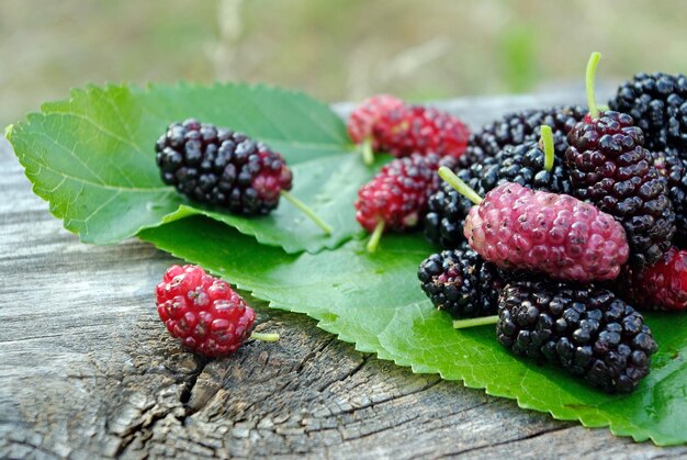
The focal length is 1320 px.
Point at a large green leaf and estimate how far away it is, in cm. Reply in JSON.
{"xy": [131, 187], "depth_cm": 25.2}
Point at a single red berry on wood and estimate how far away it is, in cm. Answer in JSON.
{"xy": [203, 311], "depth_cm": 20.6}
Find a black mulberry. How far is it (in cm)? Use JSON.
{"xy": [576, 332], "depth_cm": 19.6}
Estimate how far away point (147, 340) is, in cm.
21.0
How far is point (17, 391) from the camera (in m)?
0.193
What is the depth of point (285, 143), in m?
0.286
